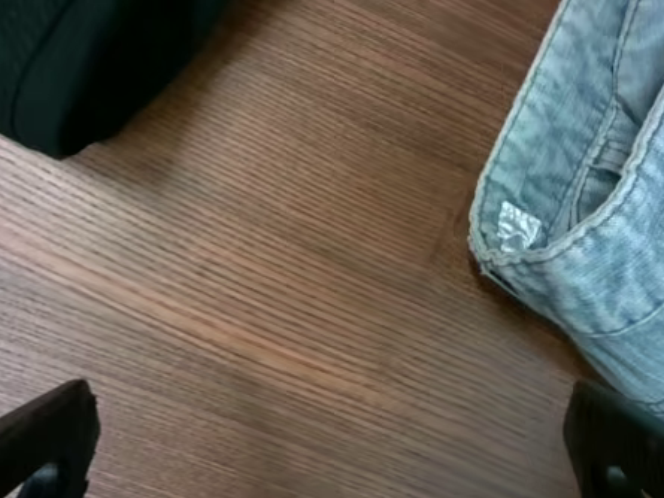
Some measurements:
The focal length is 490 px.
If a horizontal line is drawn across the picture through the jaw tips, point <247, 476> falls below it.
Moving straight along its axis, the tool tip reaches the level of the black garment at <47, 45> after 6 centimetres.
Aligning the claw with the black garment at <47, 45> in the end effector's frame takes 7 centimetres left and 6 centimetres up.
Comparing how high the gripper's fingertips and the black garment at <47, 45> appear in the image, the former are lower.
